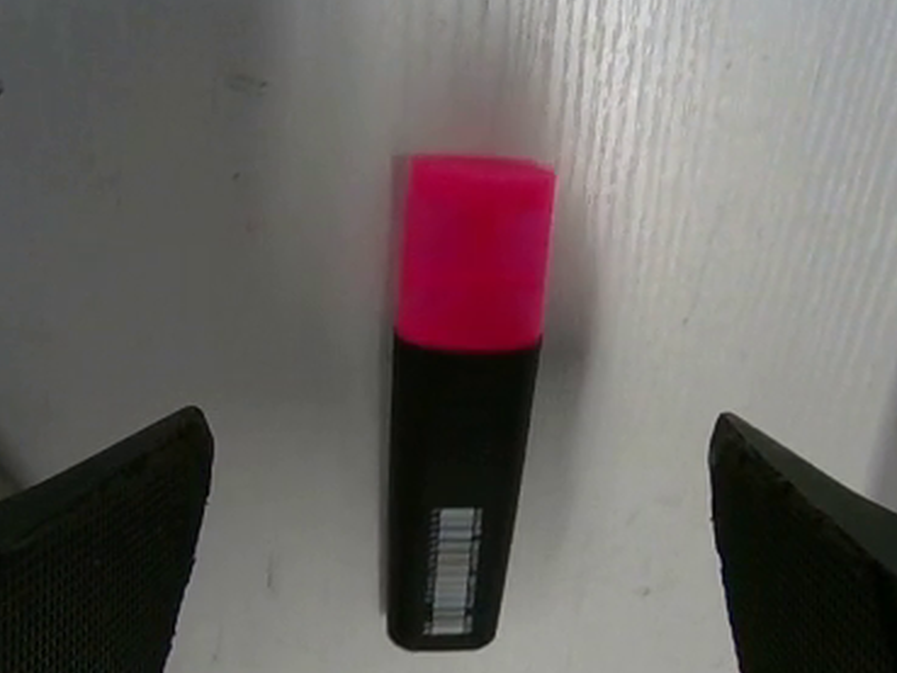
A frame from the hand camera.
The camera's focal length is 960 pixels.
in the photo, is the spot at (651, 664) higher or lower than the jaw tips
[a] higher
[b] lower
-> b
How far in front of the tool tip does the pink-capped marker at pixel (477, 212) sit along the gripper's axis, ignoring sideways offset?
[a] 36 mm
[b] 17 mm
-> a
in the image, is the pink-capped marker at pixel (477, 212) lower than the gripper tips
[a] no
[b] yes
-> a
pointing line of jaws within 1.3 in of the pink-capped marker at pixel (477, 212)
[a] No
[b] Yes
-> b
